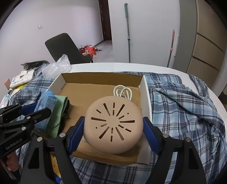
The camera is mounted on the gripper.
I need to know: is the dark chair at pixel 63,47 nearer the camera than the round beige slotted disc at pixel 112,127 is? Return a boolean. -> false
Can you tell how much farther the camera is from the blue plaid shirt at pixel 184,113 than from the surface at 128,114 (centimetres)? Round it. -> 5 centimeters
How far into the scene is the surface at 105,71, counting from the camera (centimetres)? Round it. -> 30 centimeters
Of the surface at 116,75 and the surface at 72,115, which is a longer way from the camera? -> the surface at 116,75
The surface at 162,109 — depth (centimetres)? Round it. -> 17 centimeters
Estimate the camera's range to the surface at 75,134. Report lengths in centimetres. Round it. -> 8 centimeters
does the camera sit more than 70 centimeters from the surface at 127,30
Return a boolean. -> true
